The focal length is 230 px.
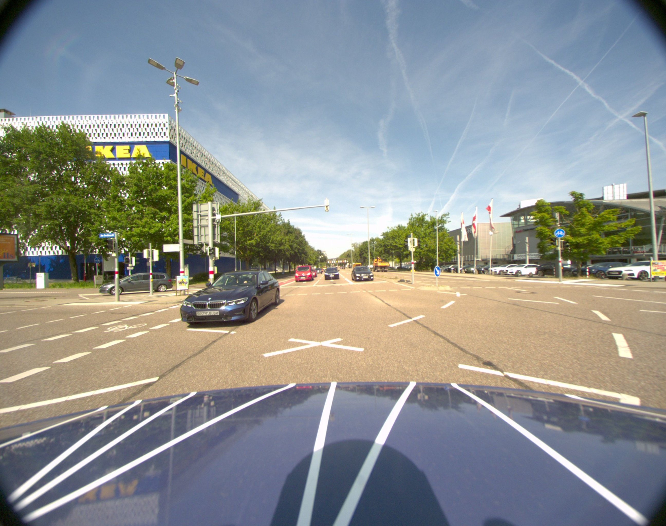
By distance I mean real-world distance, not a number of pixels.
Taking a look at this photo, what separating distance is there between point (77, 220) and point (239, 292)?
30.9m

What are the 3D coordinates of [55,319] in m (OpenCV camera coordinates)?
(-10.16, 1.97, 8.53)

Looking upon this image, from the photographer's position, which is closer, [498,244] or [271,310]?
[271,310]

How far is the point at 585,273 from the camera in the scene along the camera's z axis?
17.0 m

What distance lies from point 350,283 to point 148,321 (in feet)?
50.5

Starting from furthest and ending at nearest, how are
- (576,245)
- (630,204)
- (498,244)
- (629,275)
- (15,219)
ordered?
1. (498,244)
2. (630,204)
3. (15,219)
4. (576,245)
5. (629,275)

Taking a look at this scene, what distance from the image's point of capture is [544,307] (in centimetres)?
785

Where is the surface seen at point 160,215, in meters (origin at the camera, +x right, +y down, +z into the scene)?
(-18.98, -5.49, 25.53)

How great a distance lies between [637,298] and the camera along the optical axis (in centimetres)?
952

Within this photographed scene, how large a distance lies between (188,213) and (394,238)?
1489 inches

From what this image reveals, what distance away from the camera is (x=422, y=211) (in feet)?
161

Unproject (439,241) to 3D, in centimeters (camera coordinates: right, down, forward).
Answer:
(1892, -431, 4195)

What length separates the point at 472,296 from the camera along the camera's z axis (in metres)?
10.7

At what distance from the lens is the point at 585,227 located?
59.3 feet

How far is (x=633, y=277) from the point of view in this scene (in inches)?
637

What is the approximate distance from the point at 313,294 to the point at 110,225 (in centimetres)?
2717

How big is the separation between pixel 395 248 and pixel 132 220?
142 ft

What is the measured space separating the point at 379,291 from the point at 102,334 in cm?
1180

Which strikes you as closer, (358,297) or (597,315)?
(597,315)

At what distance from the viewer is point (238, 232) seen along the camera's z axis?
38117mm

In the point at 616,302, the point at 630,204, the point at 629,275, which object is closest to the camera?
the point at 616,302

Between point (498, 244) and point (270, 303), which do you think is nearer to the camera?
point (270, 303)

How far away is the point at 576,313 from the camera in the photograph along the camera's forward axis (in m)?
6.88
